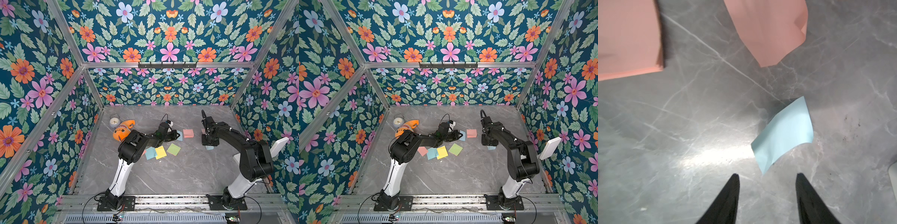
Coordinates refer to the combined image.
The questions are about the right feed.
Q: is the loose salmon page at (769, 29) closer than 4.9 cm to the camera
True or false?
A: False.
Q: How far does the camera sit from the loose light blue page at (785, 133)? Reply in plain English.
A: Maybe 13.6 cm.
Q: For this photo, is the surface at (873, 194) or the surface at (884, 87) closer to the camera? Reply in plain English.
A: It looks like the surface at (884, 87) is nearer.
Q: What's the depth to the surface at (620, 117)? Reply in plain English.
A: Close to 14.2 cm.
Q: what is distance of the surface at (850, 87) to the camera
Reply in plain English.
A: Somewhere near 12.6 cm.
Q: Less than 21 cm from the camera: is that where the surface at (689, 85) is? True or false?
A: True.
Q: What's the camera depth reading for the surface at (831, 106)? Reply in plain English.
A: It's roughly 13.2 cm from the lens.
Q: Give me the depth of the surface at (854, 99). Reply in plain English.
A: 12.9 cm, roughly.
